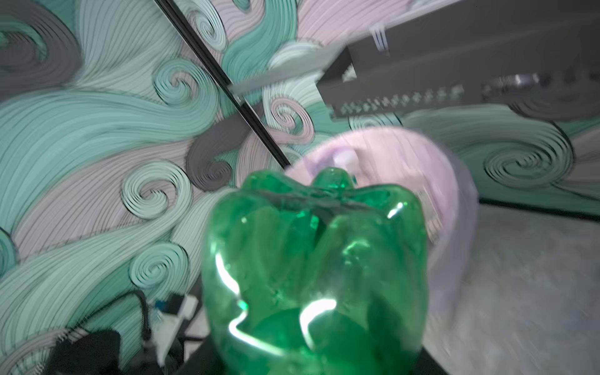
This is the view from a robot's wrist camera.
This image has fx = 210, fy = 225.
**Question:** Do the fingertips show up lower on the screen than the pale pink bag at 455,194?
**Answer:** Yes.

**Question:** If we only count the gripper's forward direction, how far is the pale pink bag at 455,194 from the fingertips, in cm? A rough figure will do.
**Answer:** Around 11 centimeters forward.

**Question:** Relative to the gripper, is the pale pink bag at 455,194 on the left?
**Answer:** No

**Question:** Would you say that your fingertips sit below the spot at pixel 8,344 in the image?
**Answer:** No.

